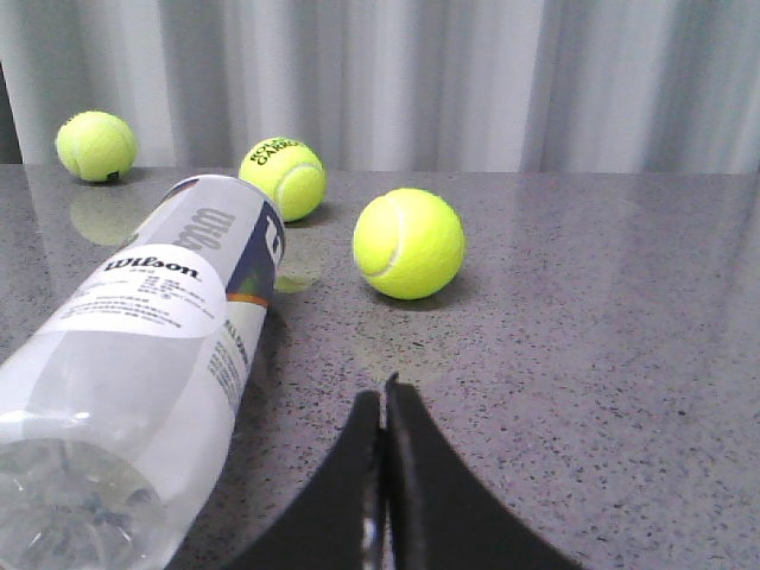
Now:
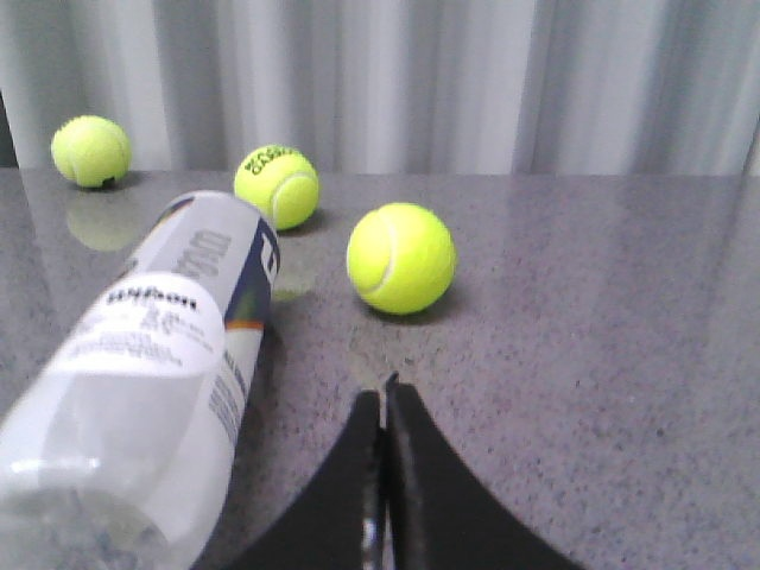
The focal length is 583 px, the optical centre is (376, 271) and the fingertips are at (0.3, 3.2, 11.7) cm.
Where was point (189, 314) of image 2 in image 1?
[190, 282]
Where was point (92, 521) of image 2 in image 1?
[80, 479]
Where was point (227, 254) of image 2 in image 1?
[230, 231]
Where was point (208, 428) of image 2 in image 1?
[207, 389]
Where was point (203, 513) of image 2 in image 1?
[200, 473]
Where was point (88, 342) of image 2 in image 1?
[83, 304]
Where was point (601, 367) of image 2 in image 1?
[617, 350]
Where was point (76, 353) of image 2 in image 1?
[70, 313]
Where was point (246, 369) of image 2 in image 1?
[248, 341]
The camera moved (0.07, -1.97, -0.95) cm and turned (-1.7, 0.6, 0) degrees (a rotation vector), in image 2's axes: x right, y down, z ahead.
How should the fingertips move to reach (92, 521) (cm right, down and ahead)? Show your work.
In image 1: (80, 479)
Lens distortion: small
With the camera's turn undone = (80, 479) rotated by (1.7, -0.6, 0) degrees = (75, 461)
Disparity in y = 461 - 521 = -60 px
Pixels from centre = 461 - 271 = 190 px
Depth = (focal length × move down - pixels from centre × move ahead) / disparity = (583 × (-1.97) - 190 × (-0.95)) / (-60) = (-1148.51 - (-180.5)) / (-60) = -968.01 / (-60) = 16.1 cm
Right of the camera = (x - centre x) × depth / focal length = (92 - 376) × 16.1 / 583 = -7.8 cm
Down from the camera = (y - centre y) × depth / focal length = (521 - 271) × 16.1 / 583 = 6.9 cm
Offset = (right, down, depth) - fingertips = (-7.8, 6.9, 16.1) - (0.3, 3.2, 11.7) = (-8.1, 3.7, 4.4) cm
Would closing now pinch that exact spot? no
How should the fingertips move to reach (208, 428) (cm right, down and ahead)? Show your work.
In image 1: (207, 389)
Lens distortion: small
With the camera's turn undone = (207, 389) rotated by (1.7, -0.6, 0) degrees = (201, 371)
Disparity in y = 371 - 428 = -57 px
Pixels from centre = 371 - 271 = 100 px
Depth = (focal length × move down - pixels from centre × move ahead) / disparity = (583 × (-1.97) - 100 × (-0.95)) / (-57) = (-1148.51 - (-95)) / (-57) = -1053.51 / (-57) = 18.5 cm
Right of the camera = (x - centre x) × depth / focal length = (208 - 376) × 18.5 / 583 = -5.3 cm
Down from the camera = (y - centre y) × depth / focal length = (428 - 271) × 18.5 / 583 = 5.0 cm
Offset = (right, down, depth) - fingertips = (-5.3, 5.0, 18.5) - (0.3, 3.2, 11.7) = (-5.6, 1.8, 6.8) cm
Would closing now pinch that exact spot? no
